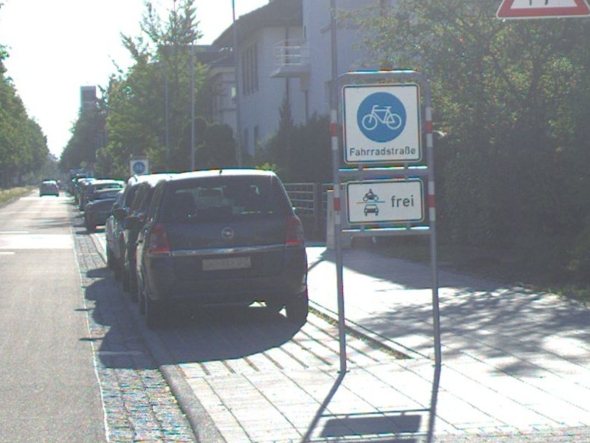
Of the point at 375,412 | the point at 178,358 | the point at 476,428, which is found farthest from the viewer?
the point at 178,358

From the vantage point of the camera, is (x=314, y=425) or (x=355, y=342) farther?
(x=355, y=342)

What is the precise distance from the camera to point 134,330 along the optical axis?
26.0 m

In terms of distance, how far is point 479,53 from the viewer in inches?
1354

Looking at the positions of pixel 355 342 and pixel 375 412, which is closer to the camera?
pixel 375 412

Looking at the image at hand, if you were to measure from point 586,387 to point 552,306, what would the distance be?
806cm

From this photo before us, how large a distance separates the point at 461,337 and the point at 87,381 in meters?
3.74

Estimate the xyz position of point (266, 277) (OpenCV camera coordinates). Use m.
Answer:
(-0.30, 0.58, 25.75)

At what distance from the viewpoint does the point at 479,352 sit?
20.3 metres

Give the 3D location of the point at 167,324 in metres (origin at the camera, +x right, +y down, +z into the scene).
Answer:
(-1.37, 1.10, 26.89)

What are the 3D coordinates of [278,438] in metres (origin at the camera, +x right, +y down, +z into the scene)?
(-0.10, 1.29, 14.88)

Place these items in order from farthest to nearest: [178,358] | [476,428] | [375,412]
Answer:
[178,358] → [375,412] → [476,428]

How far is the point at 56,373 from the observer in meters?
20.5

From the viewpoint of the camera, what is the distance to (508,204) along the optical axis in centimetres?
3877

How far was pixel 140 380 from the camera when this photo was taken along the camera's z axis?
782 inches

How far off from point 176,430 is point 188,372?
4.76m

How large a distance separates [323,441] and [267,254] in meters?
11.1

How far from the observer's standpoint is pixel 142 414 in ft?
55.6

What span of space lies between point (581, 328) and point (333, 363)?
8.38 feet

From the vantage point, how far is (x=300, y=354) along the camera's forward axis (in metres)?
21.7

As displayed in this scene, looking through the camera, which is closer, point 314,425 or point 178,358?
point 314,425

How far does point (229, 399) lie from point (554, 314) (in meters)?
6.79

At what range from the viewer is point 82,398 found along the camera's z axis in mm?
18194
